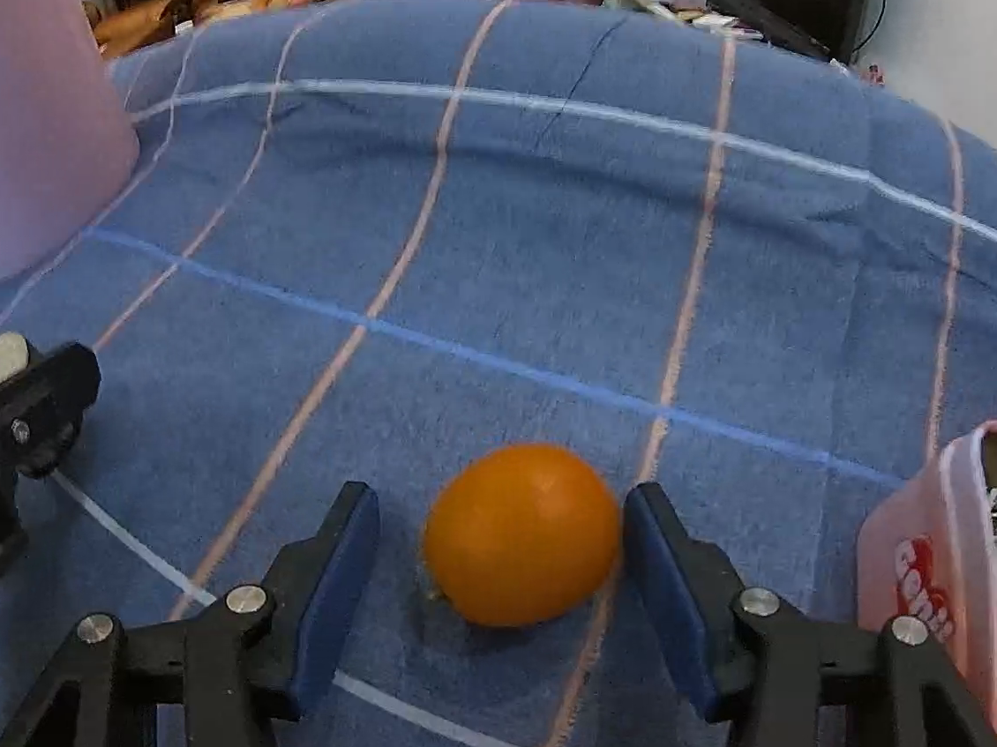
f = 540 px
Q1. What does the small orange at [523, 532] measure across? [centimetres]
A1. About 3.8 centimeters.

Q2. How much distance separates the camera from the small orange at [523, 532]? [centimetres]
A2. The camera is 9.4 centimeters from the small orange at [523, 532].

